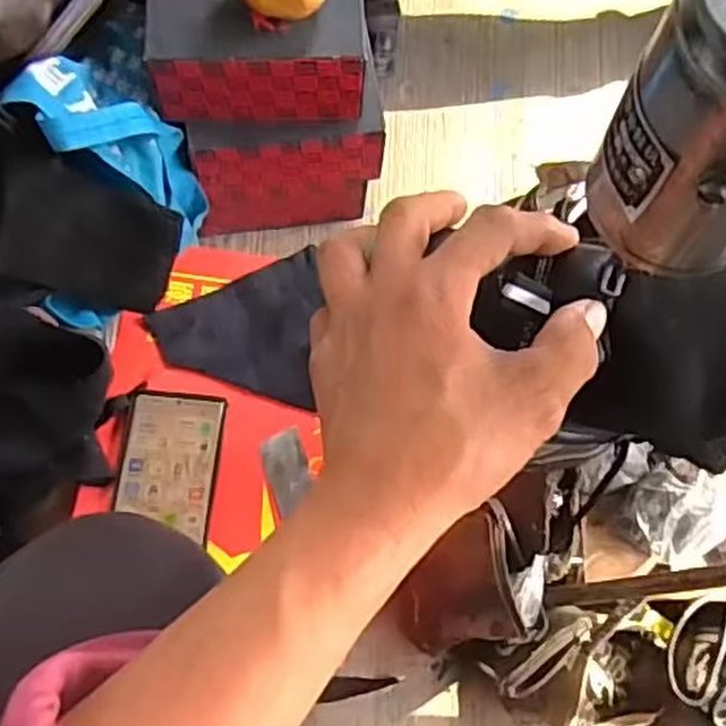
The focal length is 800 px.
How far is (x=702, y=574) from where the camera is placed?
22.33 inches

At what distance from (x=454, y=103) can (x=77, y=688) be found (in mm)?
748

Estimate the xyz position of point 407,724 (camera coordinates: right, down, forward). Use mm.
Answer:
(38, 312, 692)

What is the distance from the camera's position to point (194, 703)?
0.255 meters

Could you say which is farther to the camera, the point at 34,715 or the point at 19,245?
the point at 19,245

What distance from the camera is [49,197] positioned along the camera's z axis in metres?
0.589

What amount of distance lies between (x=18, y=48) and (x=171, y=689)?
0.500 meters

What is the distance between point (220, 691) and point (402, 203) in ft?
0.655

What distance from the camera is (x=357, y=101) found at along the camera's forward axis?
25.87 inches

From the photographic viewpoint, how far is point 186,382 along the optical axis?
638 mm

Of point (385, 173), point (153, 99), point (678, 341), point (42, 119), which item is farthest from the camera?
point (385, 173)

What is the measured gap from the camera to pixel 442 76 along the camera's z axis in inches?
34.80

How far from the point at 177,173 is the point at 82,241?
4.57 inches

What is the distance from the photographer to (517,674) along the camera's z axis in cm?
63.1

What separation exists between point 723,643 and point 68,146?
24.89 inches

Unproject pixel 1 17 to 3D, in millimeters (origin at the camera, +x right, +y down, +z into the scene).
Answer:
(-252, -241, 561)

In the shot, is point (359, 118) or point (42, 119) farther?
point (359, 118)

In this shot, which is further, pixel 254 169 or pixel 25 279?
pixel 254 169

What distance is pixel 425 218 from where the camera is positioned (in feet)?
1.126

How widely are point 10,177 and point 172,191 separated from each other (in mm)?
141

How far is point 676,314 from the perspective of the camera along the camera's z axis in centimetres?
33.2

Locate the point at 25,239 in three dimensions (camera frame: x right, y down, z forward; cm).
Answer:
(-24.7, -9.0, 58.7)

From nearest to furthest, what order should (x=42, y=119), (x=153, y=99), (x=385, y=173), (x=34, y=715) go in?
(x=34, y=715), (x=42, y=119), (x=153, y=99), (x=385, y=173)
